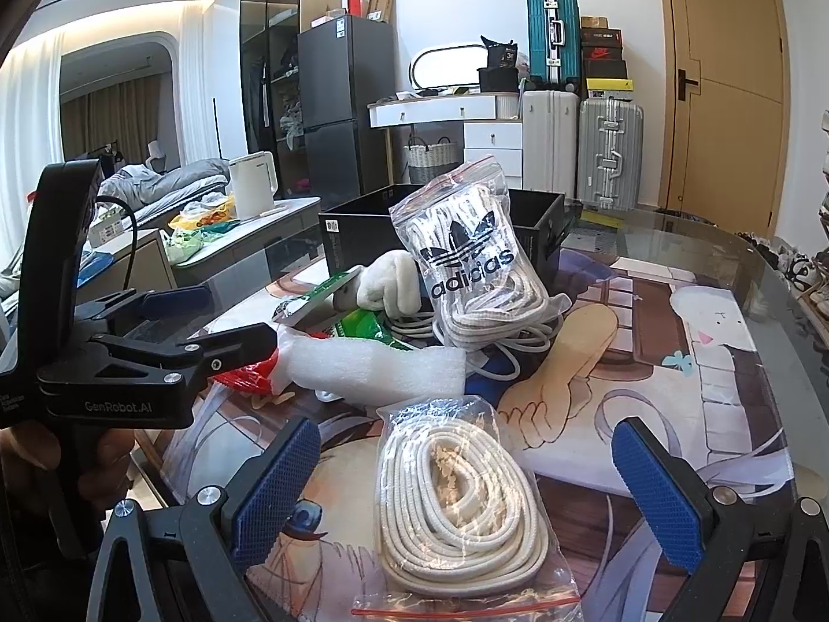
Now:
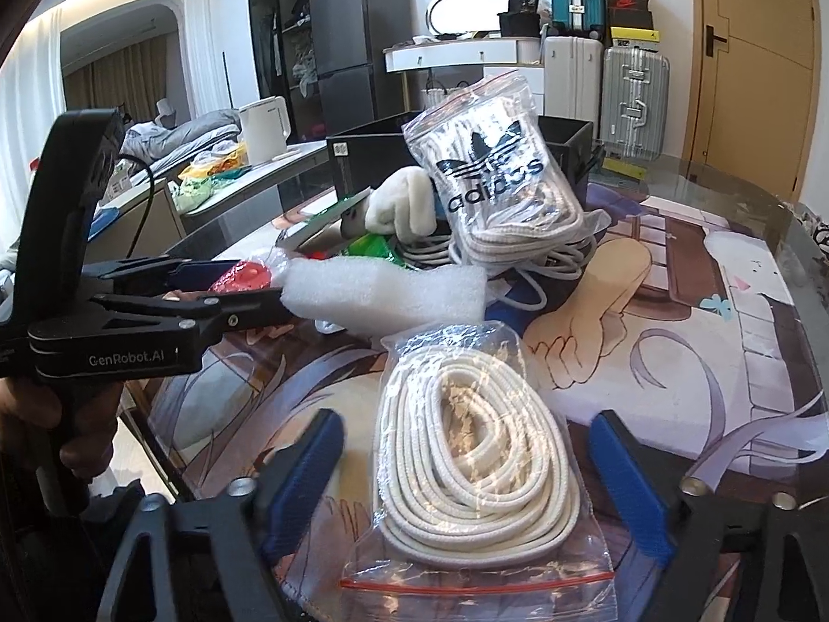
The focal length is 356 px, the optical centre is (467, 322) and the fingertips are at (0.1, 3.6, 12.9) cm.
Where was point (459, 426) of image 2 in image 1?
[445, 483]
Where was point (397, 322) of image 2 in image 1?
[390, 396]
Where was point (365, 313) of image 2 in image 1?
[362, 389]
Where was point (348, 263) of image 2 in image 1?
[346, 343]
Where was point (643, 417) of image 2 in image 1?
[605, 468]
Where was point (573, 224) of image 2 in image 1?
[539, 307]
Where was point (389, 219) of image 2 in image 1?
[378, 298]
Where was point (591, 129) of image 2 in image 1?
[563, 198]
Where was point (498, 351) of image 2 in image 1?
[476, 420]
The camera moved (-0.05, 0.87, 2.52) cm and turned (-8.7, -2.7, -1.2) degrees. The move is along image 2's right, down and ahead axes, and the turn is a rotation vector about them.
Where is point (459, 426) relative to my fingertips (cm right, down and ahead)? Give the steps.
In image 1: (445, 483)
Lens distortion: small
Corrected for the turn = (445, 483) rotated by (8.7, 2.7, 1.2) degrees = (460, 421)
Parallax in y = 421 - 426 = -5 px, too small to triangulate
Depth by eye ≈ 10.8 cm
Right of the camera ≈ -0.3 cm
Down from the camera ≈ 3.3 cm
From the fingertips = (right, down, depth) - fingertips = (-0.3, 3.3, 10.8) - (0.1, 3.6, 12.9) = (-0.4, -0.3, -2.1) cm
Would the fingertips close on that exact spot? yes
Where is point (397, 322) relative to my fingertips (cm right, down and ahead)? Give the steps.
In image 1: (390, 396)
Lens distortion: too large to triangulate
Depth by eye ≈ 13.8 cm
Right of the camera = (x - centre x) * depth / focal length = (397 - 467) * 13.8 / 356 = -2.7 cm
Down from the camera = (y - centre y) * depth / focal length = (322 - 322) * 13.8 / 356 = 0.0 cm
From the fingertips = (right, down, depth) - fingertips = (-2.7, 0.0, 13.8) - (0.1, 3.6, 12.9) = (-2.8, -3.6, 0.9) cm
Would the fingertips close on that exact spot? no
